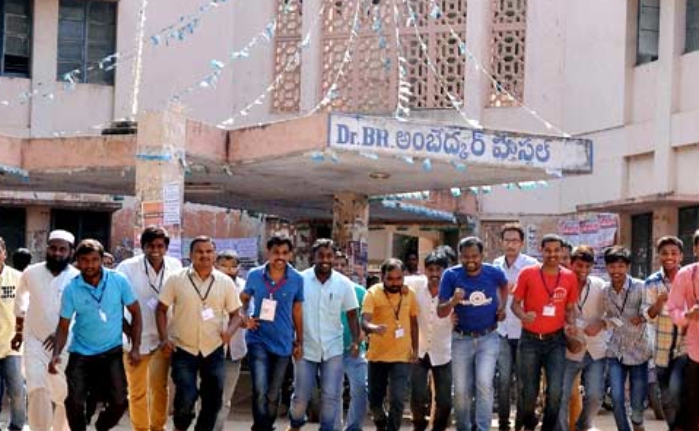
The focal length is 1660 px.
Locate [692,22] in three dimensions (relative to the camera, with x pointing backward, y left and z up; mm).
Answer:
(-21691, -4495, 2524)

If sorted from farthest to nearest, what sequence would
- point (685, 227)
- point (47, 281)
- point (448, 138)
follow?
point (685, 227)
point (448, 138)
point (47, 281)

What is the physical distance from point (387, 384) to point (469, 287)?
1.34 m

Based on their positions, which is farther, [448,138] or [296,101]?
[296,101]

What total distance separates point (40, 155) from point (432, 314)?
679cm

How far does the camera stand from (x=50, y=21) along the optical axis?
992 inches

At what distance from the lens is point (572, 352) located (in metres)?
12.2

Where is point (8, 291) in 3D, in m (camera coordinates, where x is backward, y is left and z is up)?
(-12.27, 2.52, -0.56)

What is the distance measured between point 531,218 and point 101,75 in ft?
22.9

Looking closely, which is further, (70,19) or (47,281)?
(70,19)

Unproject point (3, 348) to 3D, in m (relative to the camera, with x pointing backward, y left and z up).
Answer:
(-12.06, 2.50, -0.96)

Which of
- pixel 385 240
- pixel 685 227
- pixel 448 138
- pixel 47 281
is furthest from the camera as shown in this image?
pixel 385 240

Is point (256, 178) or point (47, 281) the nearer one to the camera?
point (47, 281)

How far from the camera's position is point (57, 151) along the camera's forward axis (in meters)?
17.8

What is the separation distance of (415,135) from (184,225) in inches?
366

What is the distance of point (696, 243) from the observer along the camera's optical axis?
1202 cm

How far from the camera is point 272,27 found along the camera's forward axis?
75.2 ft

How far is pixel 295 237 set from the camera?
2545 centimetres

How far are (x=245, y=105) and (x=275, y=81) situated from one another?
2.11 ft

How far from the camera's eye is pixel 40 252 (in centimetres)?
2522

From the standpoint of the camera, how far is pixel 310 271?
40.5 feet

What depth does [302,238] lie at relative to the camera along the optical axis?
25454 millimetres

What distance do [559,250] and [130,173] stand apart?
7.01 m
